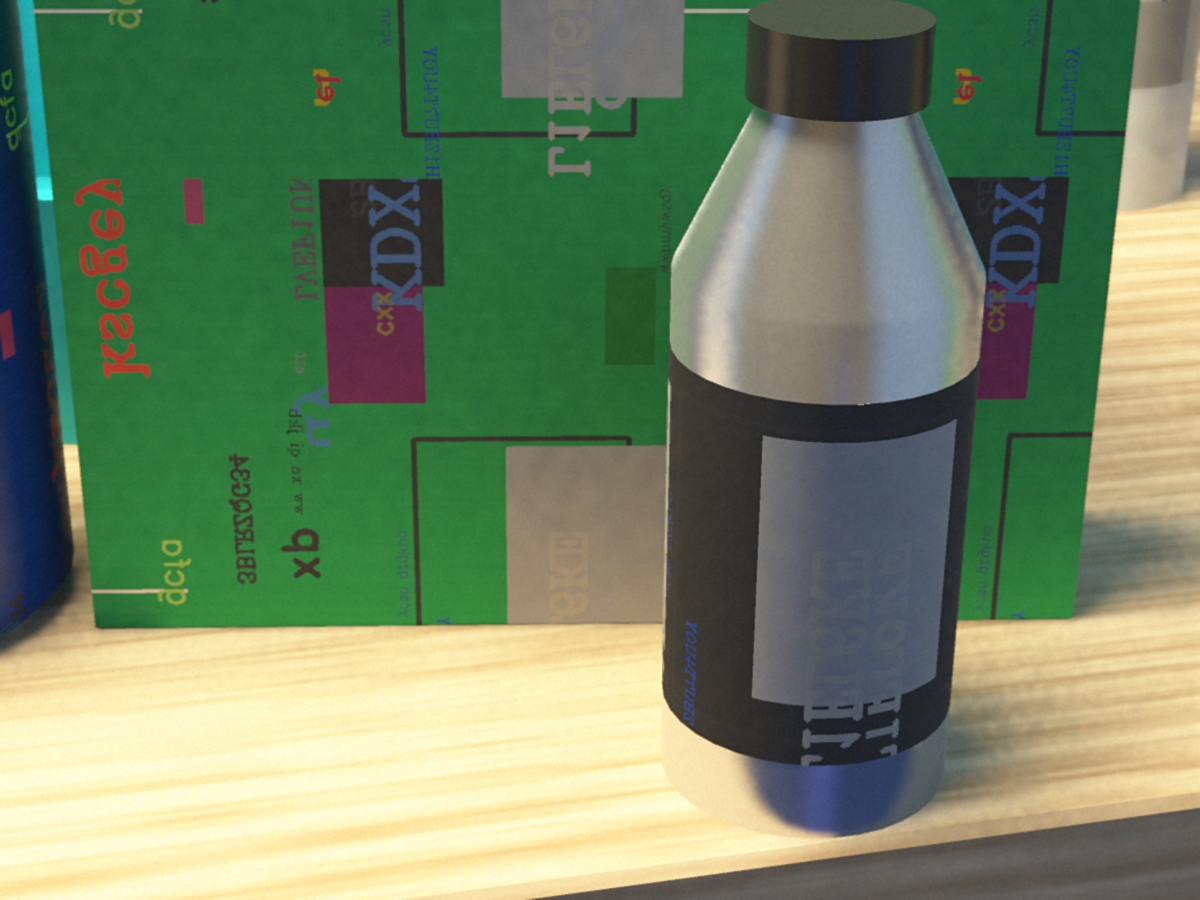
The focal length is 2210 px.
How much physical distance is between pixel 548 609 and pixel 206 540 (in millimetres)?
71

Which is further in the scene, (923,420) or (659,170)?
(659,170)

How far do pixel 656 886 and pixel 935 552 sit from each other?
74mm

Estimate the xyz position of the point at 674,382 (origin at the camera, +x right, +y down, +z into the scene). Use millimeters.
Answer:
(13, -11, 372)

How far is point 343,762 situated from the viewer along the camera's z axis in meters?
0.407

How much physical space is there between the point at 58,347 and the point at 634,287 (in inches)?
6.61

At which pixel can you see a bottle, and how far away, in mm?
(819, 437), 354 mm

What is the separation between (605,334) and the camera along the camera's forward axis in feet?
1.404

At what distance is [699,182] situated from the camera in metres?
0.416

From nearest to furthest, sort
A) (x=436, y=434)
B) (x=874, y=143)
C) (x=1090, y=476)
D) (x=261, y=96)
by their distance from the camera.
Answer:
1. (x=874, y=143)
2. (x=261, y=96)
3. (x=436, y=434)
4. (x=1090, y=476)

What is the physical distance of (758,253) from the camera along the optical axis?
13.78 inches

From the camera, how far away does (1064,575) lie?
0.454m

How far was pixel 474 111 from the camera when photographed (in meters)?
0.409

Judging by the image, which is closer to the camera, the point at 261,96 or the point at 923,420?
the point at 923,420

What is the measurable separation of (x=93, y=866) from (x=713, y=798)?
10.8 cm

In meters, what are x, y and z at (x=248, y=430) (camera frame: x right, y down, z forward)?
(-0.069, -0.004, 0.434)

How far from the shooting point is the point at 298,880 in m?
0.374

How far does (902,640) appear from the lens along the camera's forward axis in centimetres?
37.4
